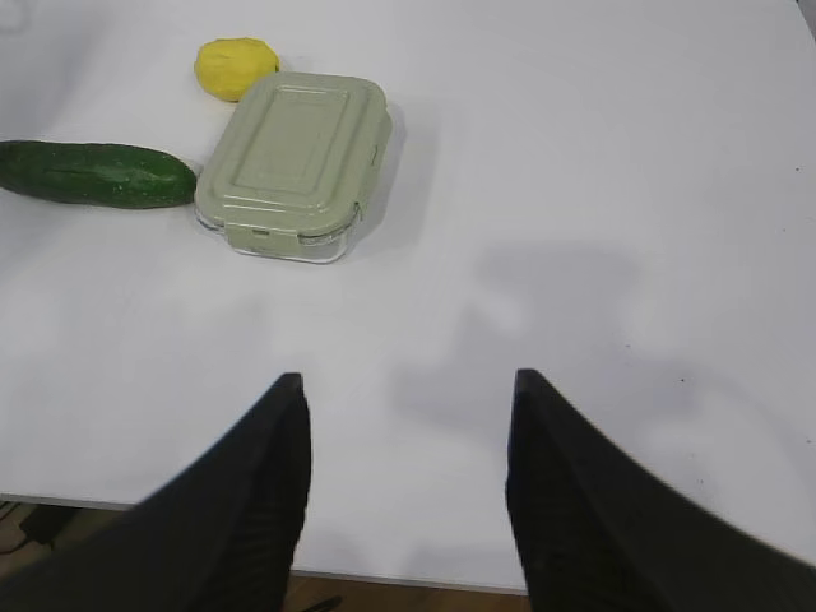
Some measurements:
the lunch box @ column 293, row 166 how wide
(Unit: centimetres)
11.1
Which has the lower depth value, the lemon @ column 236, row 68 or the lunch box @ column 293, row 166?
lunch box
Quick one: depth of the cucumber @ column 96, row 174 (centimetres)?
43.5
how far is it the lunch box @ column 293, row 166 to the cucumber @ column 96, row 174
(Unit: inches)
5.7
